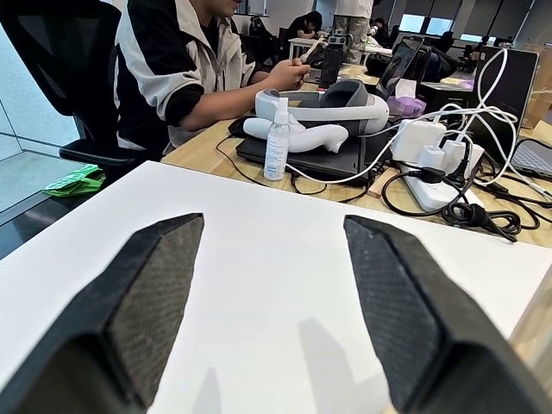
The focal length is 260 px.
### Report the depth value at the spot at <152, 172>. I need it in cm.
47.2

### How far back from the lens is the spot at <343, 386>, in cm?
21.4

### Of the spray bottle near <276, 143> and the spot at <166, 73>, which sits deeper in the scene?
spot at <166, 73>

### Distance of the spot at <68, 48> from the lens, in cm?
78.5

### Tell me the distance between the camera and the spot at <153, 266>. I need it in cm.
6.4

